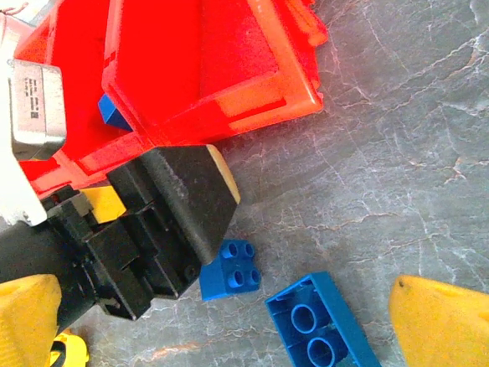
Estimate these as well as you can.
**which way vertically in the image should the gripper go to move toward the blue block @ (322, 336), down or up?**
Down

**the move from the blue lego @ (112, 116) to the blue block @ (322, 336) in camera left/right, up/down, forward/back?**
0.148 m right, 0.125 m down and 0.147 m back

